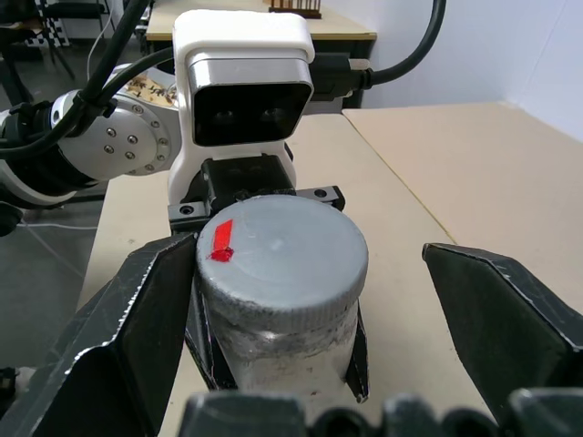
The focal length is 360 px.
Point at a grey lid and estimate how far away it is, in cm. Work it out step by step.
Location: (294, 273)
Edge pixels: (198, 264), (367, 264)
Size in pixels = 367 - 198 = 169 px
Real size ≈ 4.3 cm
Distance from the camera = focal length * real size / size in pixels = 360 * 4.3 / 169 = 9.2 cm
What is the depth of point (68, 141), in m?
0.21
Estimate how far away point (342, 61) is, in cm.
14.4
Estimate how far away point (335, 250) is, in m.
0.09
